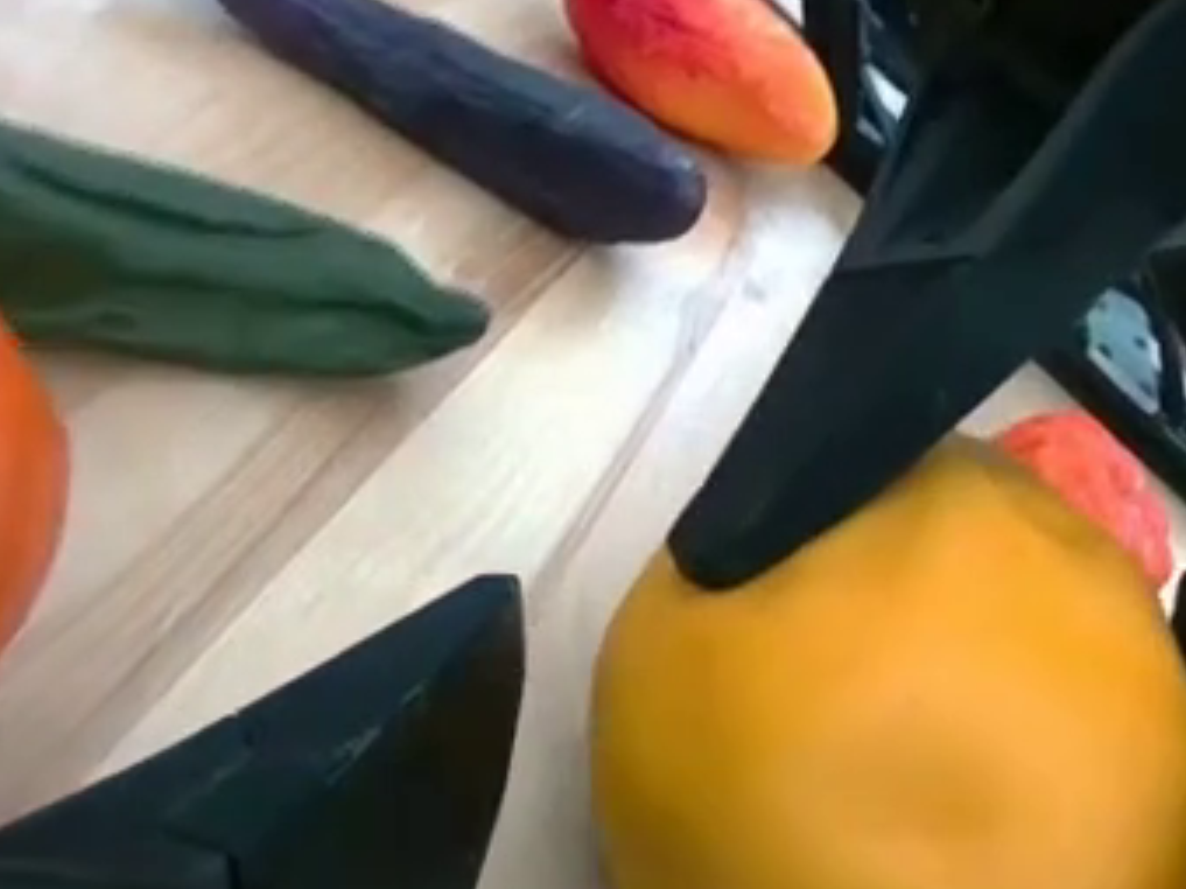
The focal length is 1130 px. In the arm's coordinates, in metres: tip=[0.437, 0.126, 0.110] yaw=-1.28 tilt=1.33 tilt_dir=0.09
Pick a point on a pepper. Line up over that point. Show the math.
Pepper: at (127, 257)
Spot straight below the gripper: (845, 614)
Offset right in the picture ≈ -0.083 m
Offset up in the picture ≈ 0.104 m
Picture right, in the arm's axes = (cos(yaw), sin(yaw)) = (cos(-1.28), sin(-1.28)) = (0.287, -0.958)
Picture up, in the arm's axes = (-sin(yaw), cos(yaw)) = (0.958, 0.287)
Move = offset right × picture right + offset up × picture up = -0.083 × (0.287, -0.958) + 0.104 × (0.958, 0.287) = (0.076, 0.109) m
Target = tip + move = (0.437, 0.126) + (0.076, 0.109) = (0.513, 0.235) m
Distance to move = √(0.076² + 0.109²) = 0.133 m
Lined up already (within 0.02 m)? 0.133 ≥ 0.02, so no
